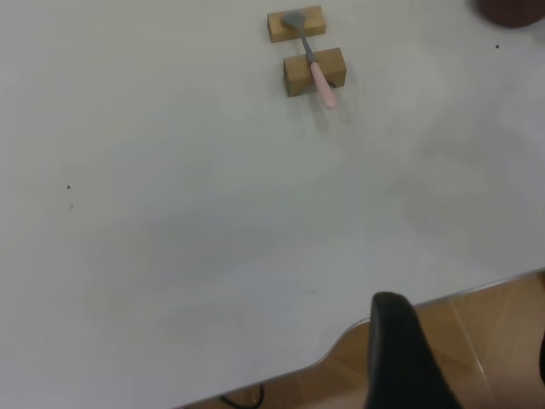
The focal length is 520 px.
what depth is the spot at column 411, row 59 at
A rough figure will do.
approximately 556 millimeters
Do you have the spoon in sight?
yes
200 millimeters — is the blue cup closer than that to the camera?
not visible
Please estimate how far the floor located at column 476, row 324 lies from the spot at column 137, row 318. A rough figure will do.
approximately 1030 millimeters
